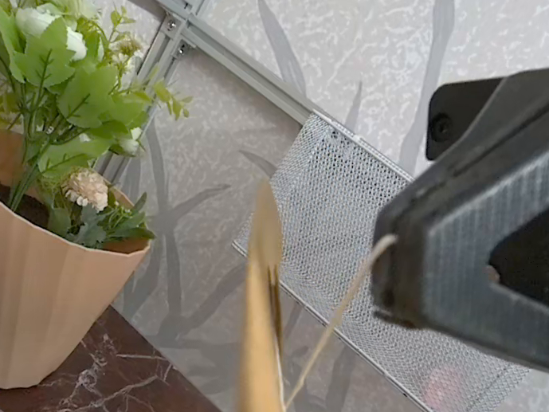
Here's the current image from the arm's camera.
Q: Depth of the flower pot at pixel (10, 303) from the viewer (mm)?
A: approximately 454 millimetres
Q: From this vantage point, how far off is the spot at (441, 144) (mm)?
A: approximately 161 millimetres
Q: Is the spot at (99, 33) nearer to the camera than the spot at (255, 72), or the other way round?
A: the spot at (99, 33)
Q: Distance from camera to the spot at (83, 390): does it exceed 200 millimetres? Write 1 for yes and 0 for no.
A: 1
Q: Depth-wise, the spot at (56, 200) or the spot at (182, 215): which comes first?
A: the spot at (56, 200)
Q: What is the distance between the flower pot at pixel (10, 303) and the spot at (255, 72), measured point to point (mm)?
A: approximately 438 millimetres
